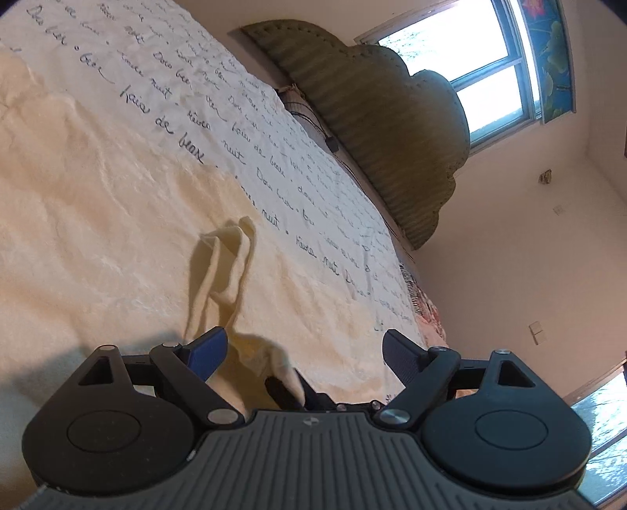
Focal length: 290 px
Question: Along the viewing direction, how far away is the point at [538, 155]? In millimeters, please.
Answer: Somewhere near 1785mm.

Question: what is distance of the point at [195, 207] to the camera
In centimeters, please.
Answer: The point at [195, 207] sits about 20.6cm away.

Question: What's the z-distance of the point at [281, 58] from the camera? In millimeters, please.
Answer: Roughly 1104mm.

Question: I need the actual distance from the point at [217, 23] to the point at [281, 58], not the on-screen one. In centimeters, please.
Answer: 35.3cm or so.

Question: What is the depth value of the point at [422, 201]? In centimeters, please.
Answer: Around 202.5cm.

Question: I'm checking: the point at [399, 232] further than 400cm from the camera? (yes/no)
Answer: no

